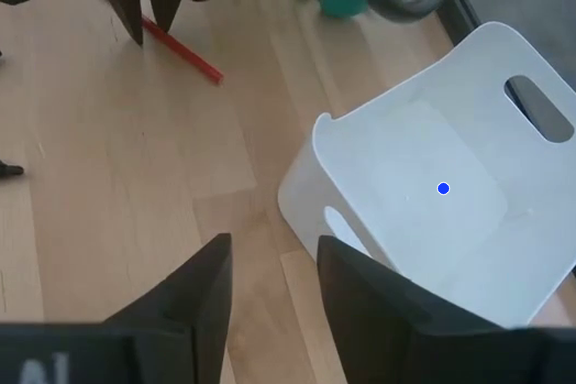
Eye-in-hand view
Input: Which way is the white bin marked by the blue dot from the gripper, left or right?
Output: right
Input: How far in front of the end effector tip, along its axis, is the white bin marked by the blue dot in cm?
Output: 17.2
